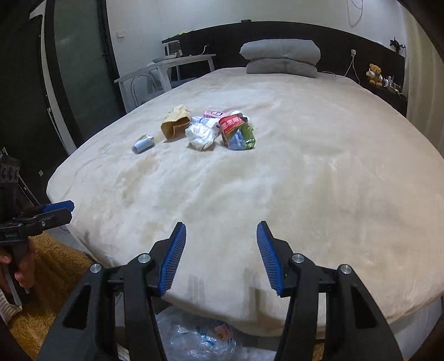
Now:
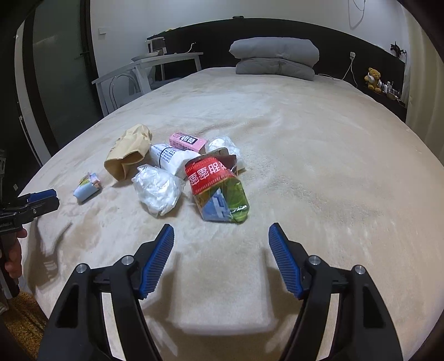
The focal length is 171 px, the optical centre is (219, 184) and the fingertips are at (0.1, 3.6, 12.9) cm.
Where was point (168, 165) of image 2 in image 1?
[206, 125]
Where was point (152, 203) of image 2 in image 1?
[199, 141]
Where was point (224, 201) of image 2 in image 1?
[242, 136]
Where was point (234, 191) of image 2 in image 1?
[247, 131]
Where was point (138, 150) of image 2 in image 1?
[187, 116]
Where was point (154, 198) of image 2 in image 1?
[200, 138]
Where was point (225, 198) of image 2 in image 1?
[242, 134]
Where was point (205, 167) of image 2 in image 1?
[230, 119]
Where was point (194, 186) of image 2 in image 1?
[224, 129]
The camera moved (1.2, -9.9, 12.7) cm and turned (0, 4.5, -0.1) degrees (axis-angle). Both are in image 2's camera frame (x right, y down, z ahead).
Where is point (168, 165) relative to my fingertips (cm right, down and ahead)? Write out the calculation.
Match in image 1: (206, 125)
Lens distortion: small
With the camera's turn undone = (206, 125) rotated by (0, -4.5, 0.1) degrees = (192, 124)
Parallax in y = 124 − 165 = -41 px
Pixels from centre = 124 − 184 = -60 px
Depth = (focal length × move down − pixels from centre × move ahead) / parallax = (171 × (-9.9) − (-60) × 12.7) / (-41) = (-1692.9 − (-762)) / (-41) = -930.9 / (-41) = 22.7 cm
Right of the camera ≈ -7.0 cm
Down from the camera ≈ -2.7 cm
Offset = (right, down, depth) − fingertips = (-7.0, -2.7, 22.7) − (0.1, 3.6, 12.9) = (-7.1, -6.3, 9.8) cm
Would the fingertips close on that exact spot? no
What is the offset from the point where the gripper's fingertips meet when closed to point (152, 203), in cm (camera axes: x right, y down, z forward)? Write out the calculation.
Match in image 1: (199, 141)
Lens distortion: small
With the camera's turn undone = (199, 141) rotated by (0, -4.5, 0.1) degrees = (185, 140)
Parallax in y = 140 − 203 = -63 px
Pixels from centre = 140 − 184 = -44 px
Depth = (focal length × move down − pixels from centre × move ahead) / parallax = (171 × (-9.9) − (-44) × 12.7) / (-63) = (-1692.9 − (-558.8)) / (-63) = -1134.1 / (-63) = 18.0 cm
Right of the camera ≈ -7.5 cm
Down from the camera ≈ 2.2 cm
Offset = (right, down, depth) − fingertips = (-7.5, 2.2, 18.0) − (0.1, 3.6, 12.9) = (-7.6, -1.4, 5.1) cm
Would the fingertips close on that exact spot? no
